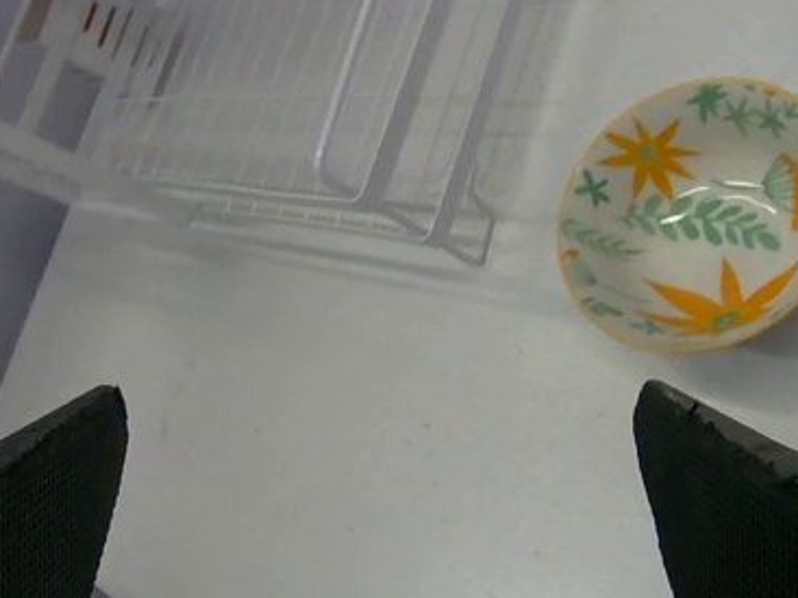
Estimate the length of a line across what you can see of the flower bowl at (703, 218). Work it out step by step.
Actual span ~ 11.5 cm
Edges: (703, 79), (703, 349)
Apparent span = 349 - 79 = 270 px
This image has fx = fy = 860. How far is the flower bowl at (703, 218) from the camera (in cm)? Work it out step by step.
Depth = focal length * actual span / apparent span = 860 * 11.5 / 270 = 36.6 cm
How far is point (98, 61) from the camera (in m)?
0.714
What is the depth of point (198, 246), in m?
0.650
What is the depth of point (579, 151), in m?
0.459
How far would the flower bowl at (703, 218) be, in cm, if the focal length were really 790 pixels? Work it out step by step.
Depth = focal length * actual span / apparent span = 790 * 11.5 / 270 = 33.6 cm
